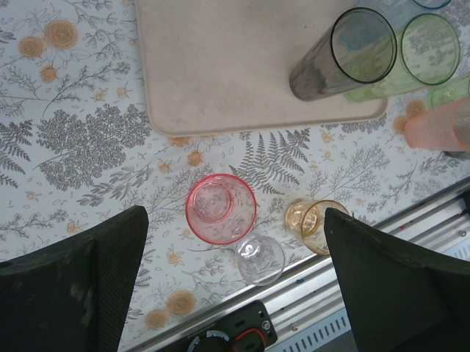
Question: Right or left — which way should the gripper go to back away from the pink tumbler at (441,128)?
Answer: Left

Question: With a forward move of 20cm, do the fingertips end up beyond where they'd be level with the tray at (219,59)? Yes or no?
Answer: No

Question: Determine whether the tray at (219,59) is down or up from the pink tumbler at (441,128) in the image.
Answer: Up

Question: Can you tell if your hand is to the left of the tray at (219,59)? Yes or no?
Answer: No

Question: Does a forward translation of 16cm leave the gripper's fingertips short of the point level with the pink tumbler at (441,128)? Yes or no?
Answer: Yes

